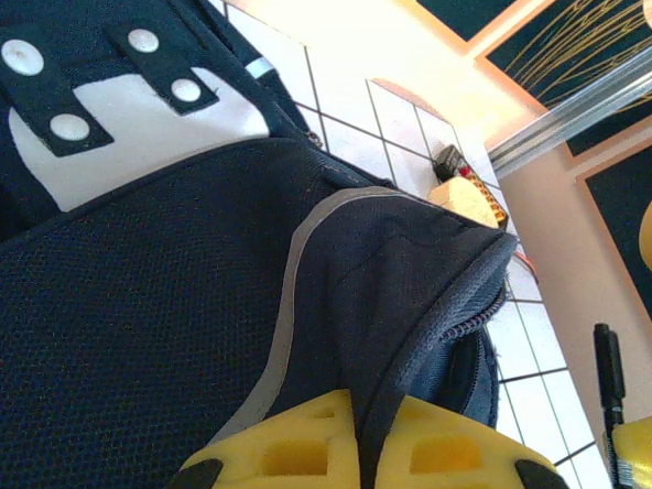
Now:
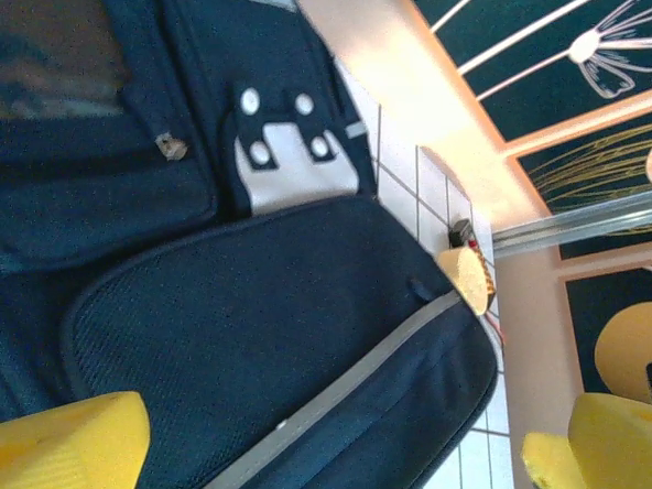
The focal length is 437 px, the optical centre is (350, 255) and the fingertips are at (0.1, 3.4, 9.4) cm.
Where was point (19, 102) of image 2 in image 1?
out of view
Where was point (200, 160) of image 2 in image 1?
out of view
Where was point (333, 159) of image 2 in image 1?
[214, 100]
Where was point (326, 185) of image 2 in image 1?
[211, 139]
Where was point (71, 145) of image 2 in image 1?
out of view
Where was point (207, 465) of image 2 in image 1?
out of view
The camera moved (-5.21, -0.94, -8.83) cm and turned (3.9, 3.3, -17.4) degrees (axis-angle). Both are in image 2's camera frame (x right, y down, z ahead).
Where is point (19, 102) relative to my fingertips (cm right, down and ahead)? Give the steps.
Same point in image 1: out of view, so can't triangulate
Estimated depth ~ 18.0 cm
Right of the camera ~ -13.8 cm
Down from the camera ~ -6.4 cm
From the fingertips = (right, down, depth) - fingertips = (-13.8, -6.4, 18.0) - (0.1, 3.4, 9.4) = (-13.9, -9.8, 8.6) cm
Between the fingers? no
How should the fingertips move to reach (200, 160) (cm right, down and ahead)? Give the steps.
Same point in image 1: out of view, so can't triangulate
Estimated depth ~ 24.5 cm
Right of the camera = (x - centre x) * depth / focal length = (200 - 350) * 24.5 / 437 = -8.4 cm
Down from the camera = (y - centre y) * depth / focal length = (160 - 255) * 24.5 / 437 = -5.3 cm
From the fingertips = (right, down, depth) - fingertips = (-8.4, -5.3, 24.5) - (0.1, 3.4, 9.4) = (-8.5, -8.7, 15.1) cm
Between the fingers? no
